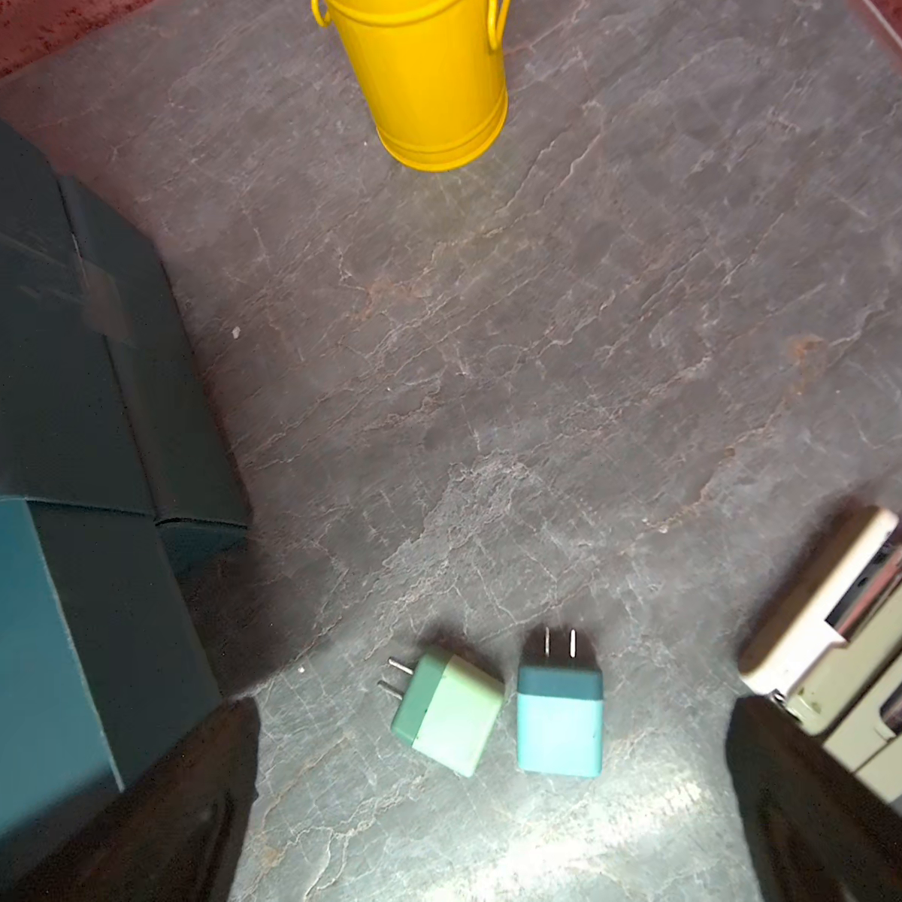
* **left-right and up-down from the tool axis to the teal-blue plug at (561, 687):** right 35 millimetres; down 118 millimetres
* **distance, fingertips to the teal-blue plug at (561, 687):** 162 millimetres
